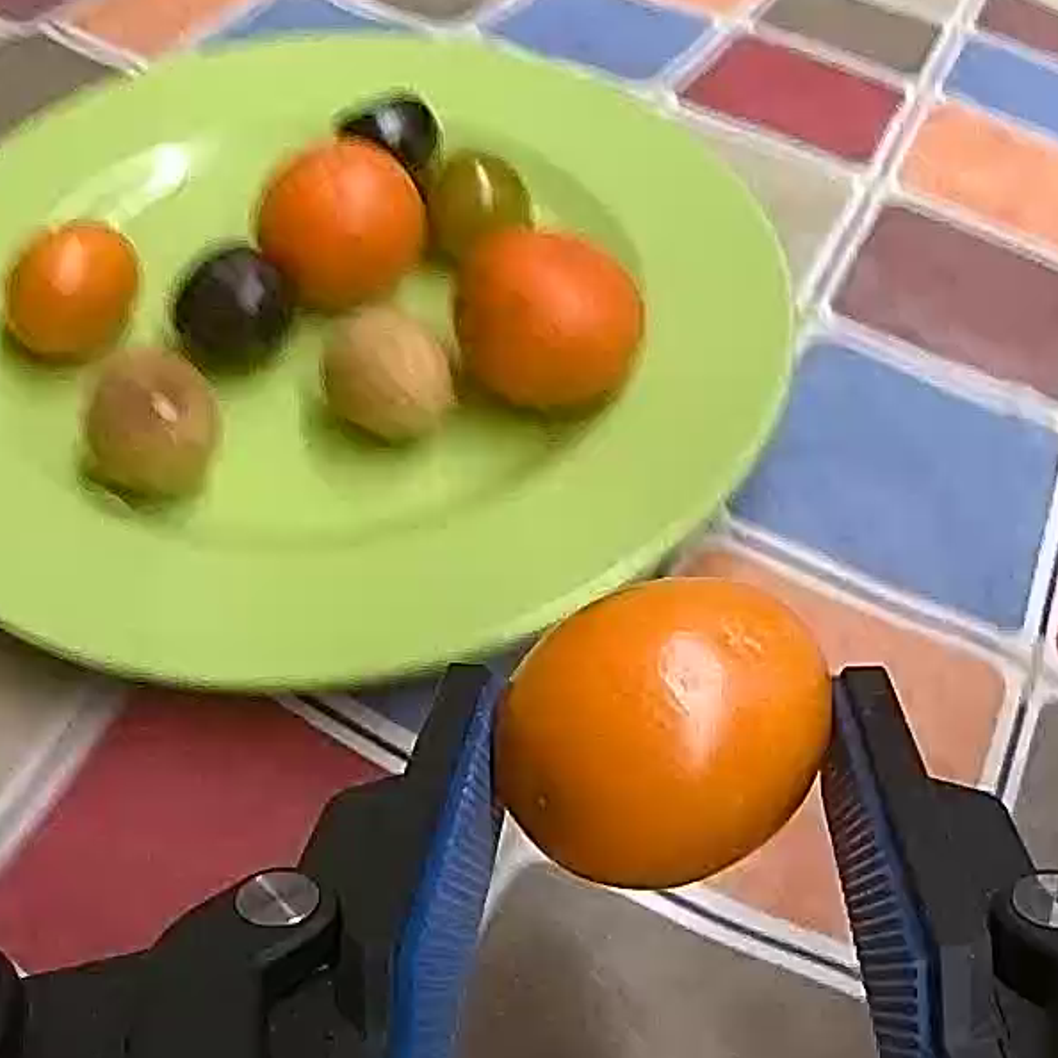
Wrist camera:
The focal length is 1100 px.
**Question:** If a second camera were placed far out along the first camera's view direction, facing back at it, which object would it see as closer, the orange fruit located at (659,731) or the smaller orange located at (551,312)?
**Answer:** the smaller orange

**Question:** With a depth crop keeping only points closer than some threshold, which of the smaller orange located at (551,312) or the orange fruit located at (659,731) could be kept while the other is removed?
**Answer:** the orange fruit

